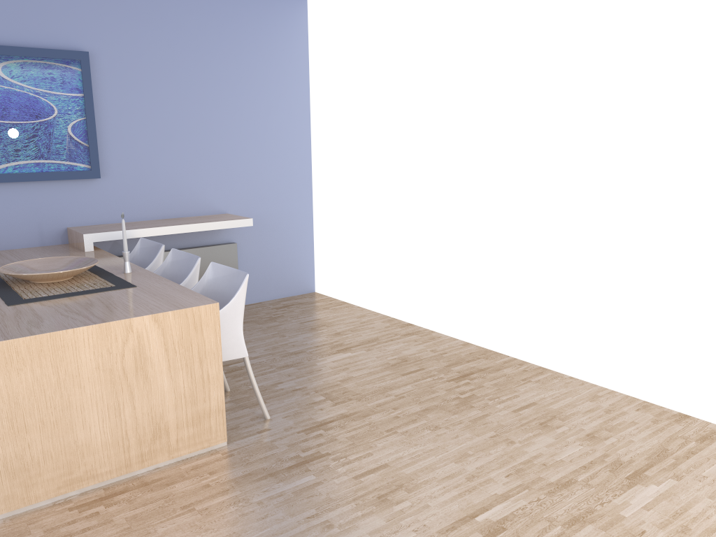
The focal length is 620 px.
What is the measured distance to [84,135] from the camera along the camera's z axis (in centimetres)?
452

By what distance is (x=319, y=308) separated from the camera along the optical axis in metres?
5.46

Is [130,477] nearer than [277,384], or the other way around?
[130,477]

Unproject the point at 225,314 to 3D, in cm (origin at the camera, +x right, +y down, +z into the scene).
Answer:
(-66, 23, 308)

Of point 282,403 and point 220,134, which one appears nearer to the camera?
point 282,403

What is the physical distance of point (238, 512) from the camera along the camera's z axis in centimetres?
247

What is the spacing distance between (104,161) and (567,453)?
150 inches

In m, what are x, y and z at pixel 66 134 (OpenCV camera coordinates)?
(-2.09, -0.96, 4.45)

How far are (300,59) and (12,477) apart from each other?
13.8 ft

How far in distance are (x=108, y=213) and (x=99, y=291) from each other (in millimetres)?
1866

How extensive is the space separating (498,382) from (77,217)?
10.7ft

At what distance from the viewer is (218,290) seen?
3443 millimetres

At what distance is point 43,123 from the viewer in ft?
14.3

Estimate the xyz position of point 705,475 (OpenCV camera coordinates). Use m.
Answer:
(1.51, 0.90, 2.70)

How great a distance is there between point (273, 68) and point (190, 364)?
339 centimetres

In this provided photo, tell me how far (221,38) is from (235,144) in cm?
86

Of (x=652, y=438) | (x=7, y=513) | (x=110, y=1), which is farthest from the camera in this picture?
(x=110, y=1)

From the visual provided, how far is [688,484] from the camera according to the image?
8.62 feet

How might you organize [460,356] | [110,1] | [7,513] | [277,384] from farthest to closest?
[110,1] > [460,356] > [277,384] > [7,513]

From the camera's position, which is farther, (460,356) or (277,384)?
(460,356)

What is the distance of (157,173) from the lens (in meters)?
4.96

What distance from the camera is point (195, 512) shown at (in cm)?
247

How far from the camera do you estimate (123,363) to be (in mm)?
2649
